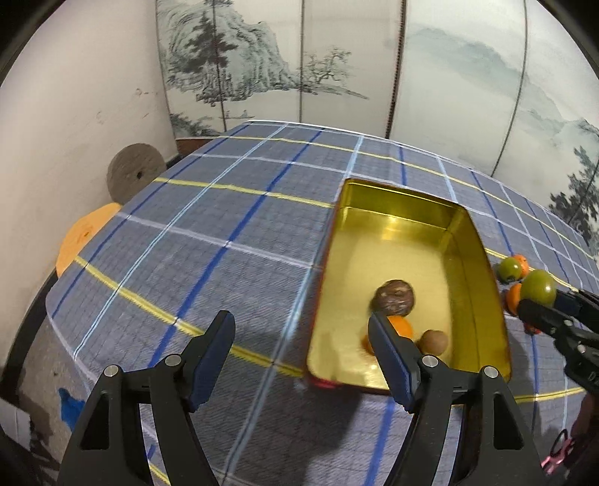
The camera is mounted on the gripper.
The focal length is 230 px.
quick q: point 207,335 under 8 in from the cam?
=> yes
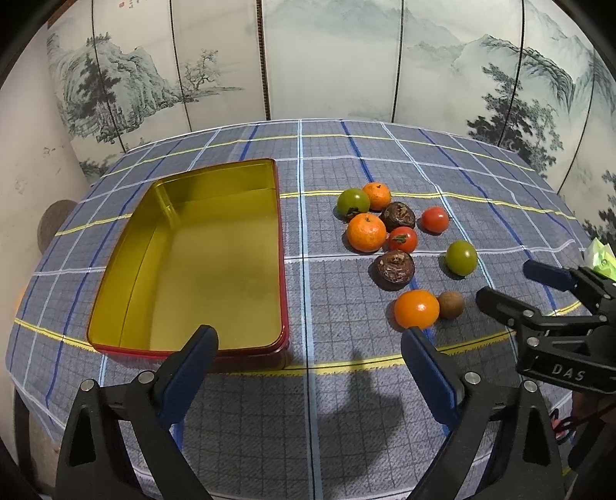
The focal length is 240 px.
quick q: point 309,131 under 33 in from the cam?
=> yes
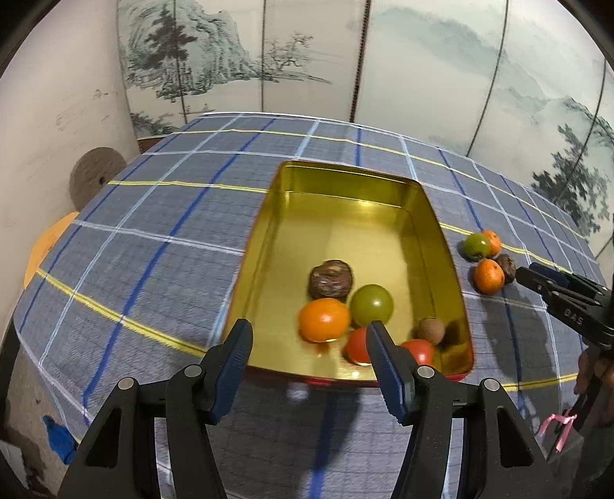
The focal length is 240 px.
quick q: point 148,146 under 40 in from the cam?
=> no
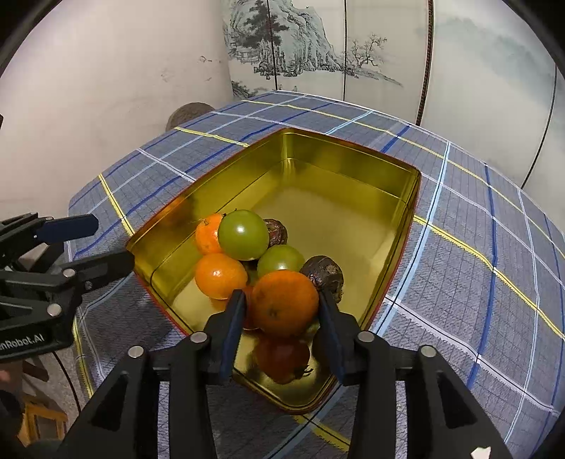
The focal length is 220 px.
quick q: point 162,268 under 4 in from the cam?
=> no
